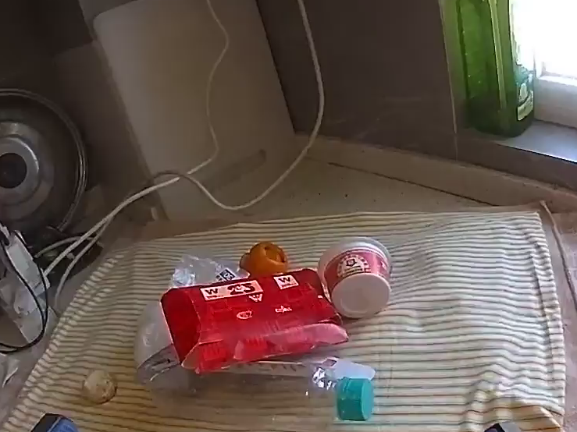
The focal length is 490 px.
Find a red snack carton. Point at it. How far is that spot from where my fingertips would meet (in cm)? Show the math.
Where the fingertips would meet: pixel (280, 412), depth: about 12.9 cm
Red snack carton: pixel (221, 327), depth: about 38.2 cm
Forward = object depth - fingertip depth = 38.2 - 12.9 = 25.3 cm
Right of the fingertips: about -4.5 cm
Down from the fingertips: about 0.2 cm
Distance = sqrt(forward^2 + right^2 + down^2) = sqrt(25.3^2 + (-4.5)^2 + 0.2^2) = 25.7 cm
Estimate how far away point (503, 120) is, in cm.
56.6
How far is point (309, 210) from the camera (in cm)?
69.7
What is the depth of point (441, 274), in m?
0.469
